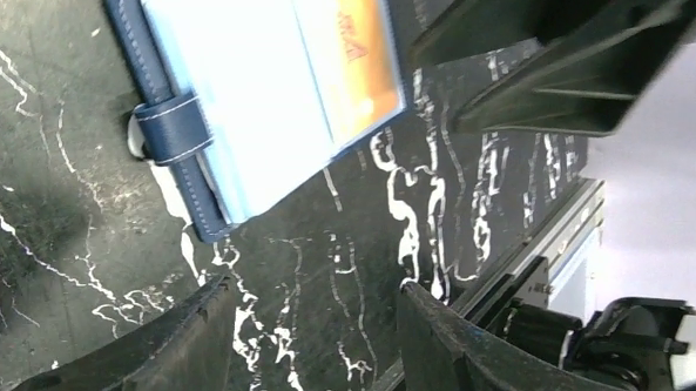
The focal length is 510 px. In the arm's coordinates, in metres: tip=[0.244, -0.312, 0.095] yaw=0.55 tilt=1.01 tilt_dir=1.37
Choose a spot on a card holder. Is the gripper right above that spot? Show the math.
Card holder: pixel (170, 116)
Where the gripper would land: (160, 243)
Gap right in the image ≈ -0.002 m
Gap up in the image ≈ 0.050 m
Image right, in the arm's axes = (cos(yaw), sin(yaw)) = (cos(0.55), sin(0.55)) = (0.853, 0.523)
Image up, in the arm's axes = (-sin(yaw), cos(yaw)) = (-0.523, 0.853)
Move = gap right · image right + gap up · image up = -0.002 · (0.853, 0.523) + 0.050 · (-0.523, 0.853) = (-0.028, 0.042) m
Goal = tip + move = (0.244, -0.312) + (-0.028, 0.042) = (0.216, -0.270) m
Length of the move = √((-0.028)² + 0.042²) = 0.050 m
Lined up (within 0.02 m)? 0.050 ≥ 0.02, so no
